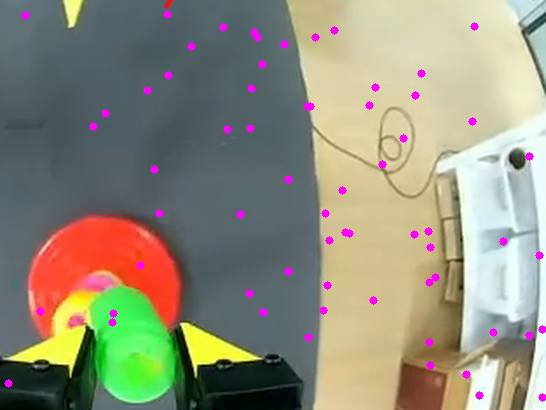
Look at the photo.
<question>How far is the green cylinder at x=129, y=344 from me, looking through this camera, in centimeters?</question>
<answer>10.0</answer>
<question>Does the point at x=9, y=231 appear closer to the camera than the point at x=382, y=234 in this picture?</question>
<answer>Yes.</answer>
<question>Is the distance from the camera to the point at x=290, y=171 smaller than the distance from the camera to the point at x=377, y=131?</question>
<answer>Yes.</answer>
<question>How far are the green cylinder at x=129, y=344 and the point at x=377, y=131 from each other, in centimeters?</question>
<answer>151.5</answer>
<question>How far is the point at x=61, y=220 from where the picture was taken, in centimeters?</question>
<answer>37.3</answer>
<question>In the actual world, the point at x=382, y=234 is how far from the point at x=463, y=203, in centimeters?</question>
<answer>41.0</answer>
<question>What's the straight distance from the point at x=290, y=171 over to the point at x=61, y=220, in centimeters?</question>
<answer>28.9</answer>
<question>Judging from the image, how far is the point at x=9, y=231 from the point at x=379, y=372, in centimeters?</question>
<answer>140.2</answer>
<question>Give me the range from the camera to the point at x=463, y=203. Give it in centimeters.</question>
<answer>144.0</answer>
